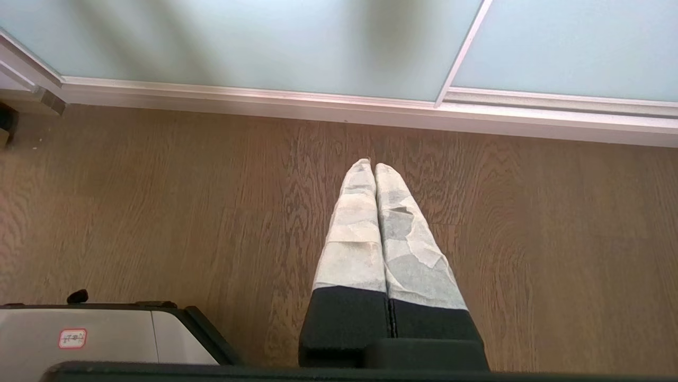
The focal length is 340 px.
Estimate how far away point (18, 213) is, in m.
0.705
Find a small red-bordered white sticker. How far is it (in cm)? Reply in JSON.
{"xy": [74, 336], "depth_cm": 41.1}
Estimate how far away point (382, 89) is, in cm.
68.0
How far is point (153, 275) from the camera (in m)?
0.675
